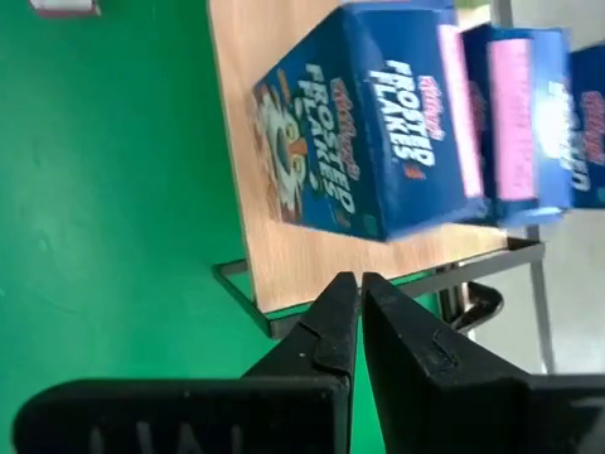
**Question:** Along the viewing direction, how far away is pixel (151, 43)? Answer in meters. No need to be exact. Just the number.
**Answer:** 0.35

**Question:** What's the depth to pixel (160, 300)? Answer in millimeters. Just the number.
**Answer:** 365

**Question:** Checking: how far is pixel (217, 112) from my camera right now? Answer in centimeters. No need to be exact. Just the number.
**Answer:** 37

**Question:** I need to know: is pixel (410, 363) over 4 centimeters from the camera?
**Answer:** Yep.

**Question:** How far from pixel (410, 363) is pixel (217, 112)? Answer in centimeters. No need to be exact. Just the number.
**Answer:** 34

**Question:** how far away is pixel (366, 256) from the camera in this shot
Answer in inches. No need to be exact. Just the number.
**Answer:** 10

